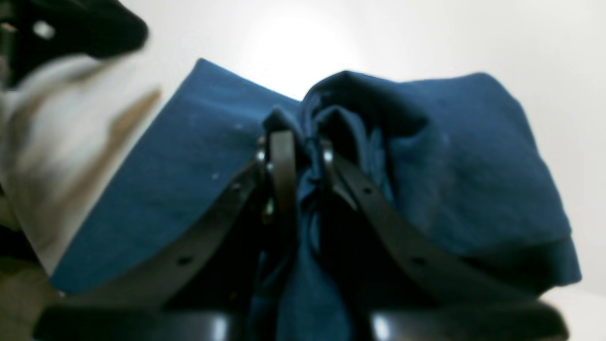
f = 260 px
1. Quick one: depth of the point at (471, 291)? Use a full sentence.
From the lens, the point at (471, 291) is about 1.9 in away.
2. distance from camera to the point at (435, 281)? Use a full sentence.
The distance from the camera to the point at (435, 281) is 2.0 in.
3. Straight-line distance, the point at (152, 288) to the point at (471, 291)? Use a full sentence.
The vector from the point at (152, 288) to the point at (471, 291) has a length of 2.4 in.
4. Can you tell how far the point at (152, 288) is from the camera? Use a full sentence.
Relative to the camera, the point at (152, 288) sits at a depth of 1.9 in.
